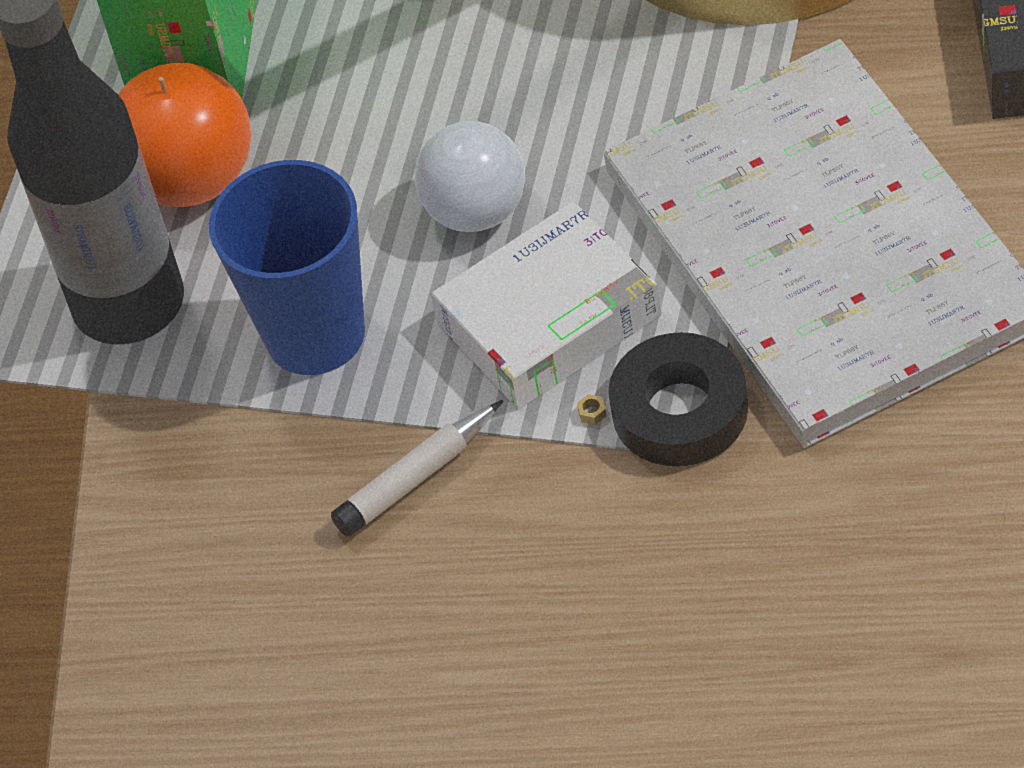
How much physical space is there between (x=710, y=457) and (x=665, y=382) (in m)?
0.050

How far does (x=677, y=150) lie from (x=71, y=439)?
1.074 m

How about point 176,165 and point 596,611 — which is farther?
point 176,165

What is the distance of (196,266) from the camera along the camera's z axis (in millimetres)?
1808

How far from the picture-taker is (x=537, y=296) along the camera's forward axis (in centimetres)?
173.6

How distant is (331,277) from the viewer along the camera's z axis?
1690mm

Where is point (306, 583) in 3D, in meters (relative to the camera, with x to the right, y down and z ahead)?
(-0.100, 0.097, 1.688)

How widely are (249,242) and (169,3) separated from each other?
5.60 inches

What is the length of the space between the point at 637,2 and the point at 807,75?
117 millimetres

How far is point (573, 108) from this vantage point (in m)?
1.840

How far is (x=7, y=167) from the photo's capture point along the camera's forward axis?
2.937m

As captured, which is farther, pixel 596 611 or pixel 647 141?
pixel 647 141

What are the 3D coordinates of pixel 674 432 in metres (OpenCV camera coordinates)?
(0.079, 0.023, 1.688)

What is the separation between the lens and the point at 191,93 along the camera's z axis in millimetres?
1787

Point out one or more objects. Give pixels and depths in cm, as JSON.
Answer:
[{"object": "bottle", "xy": [87, 183], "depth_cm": 168.1}]

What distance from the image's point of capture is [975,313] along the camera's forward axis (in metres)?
1.712

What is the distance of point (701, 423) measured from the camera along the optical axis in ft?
5.541
